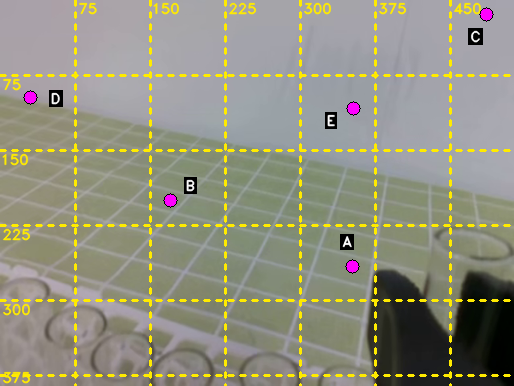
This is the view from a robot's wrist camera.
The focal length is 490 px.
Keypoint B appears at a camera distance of 49 cm.
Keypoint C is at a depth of 48 cm.
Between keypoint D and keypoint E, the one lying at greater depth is keypoint D.
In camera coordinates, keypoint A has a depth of 42 cm.
